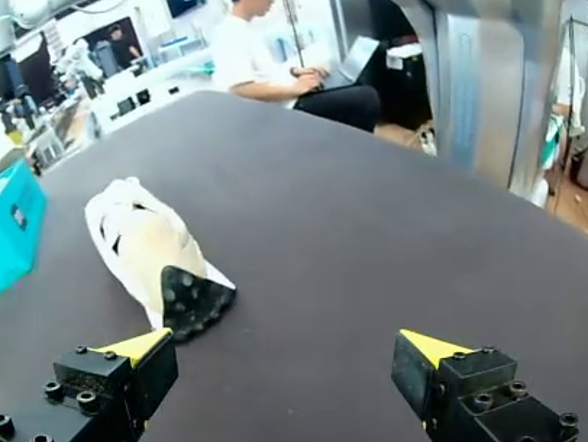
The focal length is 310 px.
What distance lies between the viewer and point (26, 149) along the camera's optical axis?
1.625 meters

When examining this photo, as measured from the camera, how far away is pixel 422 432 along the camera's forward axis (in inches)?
6.57

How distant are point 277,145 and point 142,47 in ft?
19.130

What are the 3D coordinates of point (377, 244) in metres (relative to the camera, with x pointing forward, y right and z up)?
(0.319, 0.089, -0.025)

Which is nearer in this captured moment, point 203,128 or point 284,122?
point 284,122

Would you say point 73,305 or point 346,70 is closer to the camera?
point 73,305

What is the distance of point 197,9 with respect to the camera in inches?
170.24

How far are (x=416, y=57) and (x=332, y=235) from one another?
196.0 centimetres

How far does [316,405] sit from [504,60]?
0.679 meters

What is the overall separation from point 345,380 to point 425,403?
15.5cm

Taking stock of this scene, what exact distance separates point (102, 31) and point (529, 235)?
6531mm

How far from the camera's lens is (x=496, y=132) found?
57.3cm

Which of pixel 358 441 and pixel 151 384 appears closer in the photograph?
pixel 151 384

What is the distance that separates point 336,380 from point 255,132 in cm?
51.1

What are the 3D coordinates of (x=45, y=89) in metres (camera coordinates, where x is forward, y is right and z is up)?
(3.356, -3.964, 2.111)

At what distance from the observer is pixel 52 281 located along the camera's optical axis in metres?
0.370

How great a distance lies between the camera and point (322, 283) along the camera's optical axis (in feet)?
0.966

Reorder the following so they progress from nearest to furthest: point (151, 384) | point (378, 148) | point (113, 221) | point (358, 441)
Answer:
point (151, 384), point (358, 441), point (113, 221), point (378, 148)

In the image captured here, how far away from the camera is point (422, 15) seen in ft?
1.840

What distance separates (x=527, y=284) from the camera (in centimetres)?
23.2

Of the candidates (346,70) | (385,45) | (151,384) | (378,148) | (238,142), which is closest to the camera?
(151,384)

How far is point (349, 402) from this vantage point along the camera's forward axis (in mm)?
199

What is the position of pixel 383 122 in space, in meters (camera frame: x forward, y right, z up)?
(2.259, 0.704, 0.773)
